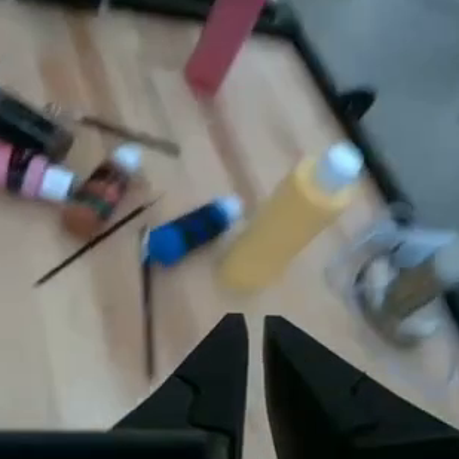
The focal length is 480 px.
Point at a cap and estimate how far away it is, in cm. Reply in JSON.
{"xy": [339, 167], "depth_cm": 33.9}
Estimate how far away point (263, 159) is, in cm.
57.3
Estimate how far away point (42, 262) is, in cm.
38.4
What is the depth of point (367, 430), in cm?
5.9
